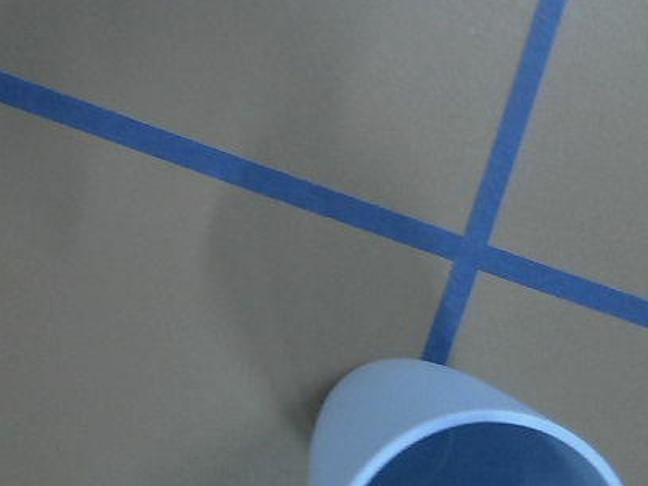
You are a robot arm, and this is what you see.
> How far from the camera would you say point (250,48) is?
0.263 metres.
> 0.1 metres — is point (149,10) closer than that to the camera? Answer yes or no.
No.
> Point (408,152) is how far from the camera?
0.273 metres.
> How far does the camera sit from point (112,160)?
0.260 metres.
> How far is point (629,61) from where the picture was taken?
0.281 metres.
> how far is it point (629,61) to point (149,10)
0.177 metres.
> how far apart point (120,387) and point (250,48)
0.130 metres.
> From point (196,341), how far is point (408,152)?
0.104 metres.
